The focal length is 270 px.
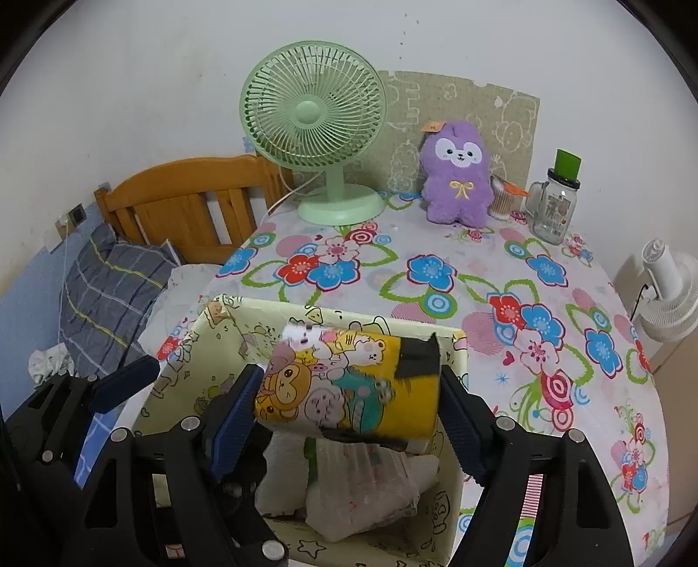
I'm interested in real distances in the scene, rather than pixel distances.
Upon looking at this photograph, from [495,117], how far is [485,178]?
162mm

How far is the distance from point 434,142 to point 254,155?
411mm

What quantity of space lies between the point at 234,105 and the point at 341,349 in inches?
26.35

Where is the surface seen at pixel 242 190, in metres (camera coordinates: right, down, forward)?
(-0.274, -0.284, 0.629)

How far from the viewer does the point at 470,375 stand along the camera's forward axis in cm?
24.4

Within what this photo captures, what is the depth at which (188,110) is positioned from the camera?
0.491 meters

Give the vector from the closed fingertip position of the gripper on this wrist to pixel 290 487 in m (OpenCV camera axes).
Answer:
(-0.035, 0.079, 0.003)

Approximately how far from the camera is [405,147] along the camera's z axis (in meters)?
0.505

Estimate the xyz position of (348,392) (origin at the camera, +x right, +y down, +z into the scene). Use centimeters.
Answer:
(0.1, 3.4, 9.4)

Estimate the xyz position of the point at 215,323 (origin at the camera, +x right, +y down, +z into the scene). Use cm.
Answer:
(-10.5, 2.0, 19.8)

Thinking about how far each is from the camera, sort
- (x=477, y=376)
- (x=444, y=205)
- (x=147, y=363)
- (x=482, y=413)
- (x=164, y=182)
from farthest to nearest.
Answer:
(x=164, y=182), (x=444, y=205), (x=477, y=376), (x=147, y=363), (x=482, y=413)

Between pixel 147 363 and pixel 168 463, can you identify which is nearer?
pixel 168 463

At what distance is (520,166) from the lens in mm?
450

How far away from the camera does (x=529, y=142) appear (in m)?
0.406

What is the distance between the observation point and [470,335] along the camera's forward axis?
0.918ft

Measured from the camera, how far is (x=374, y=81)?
27.7 cm

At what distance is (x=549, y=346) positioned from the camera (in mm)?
254

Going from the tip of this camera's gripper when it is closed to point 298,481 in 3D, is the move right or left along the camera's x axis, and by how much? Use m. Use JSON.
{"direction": "left", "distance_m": 0.031}

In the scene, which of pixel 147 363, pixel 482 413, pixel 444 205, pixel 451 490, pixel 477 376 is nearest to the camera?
pixel 482 413

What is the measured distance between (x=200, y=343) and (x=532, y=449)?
0.210m

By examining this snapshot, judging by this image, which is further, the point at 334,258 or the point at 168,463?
the point at 334,258

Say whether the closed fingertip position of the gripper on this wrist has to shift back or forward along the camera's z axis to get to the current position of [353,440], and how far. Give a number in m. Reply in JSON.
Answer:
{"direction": "back", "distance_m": 0.038}

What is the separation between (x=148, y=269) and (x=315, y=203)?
608 millimetres

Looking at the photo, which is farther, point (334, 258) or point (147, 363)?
point (334, 258)

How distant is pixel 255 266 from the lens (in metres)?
0.396

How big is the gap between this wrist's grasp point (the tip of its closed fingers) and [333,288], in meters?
0.227
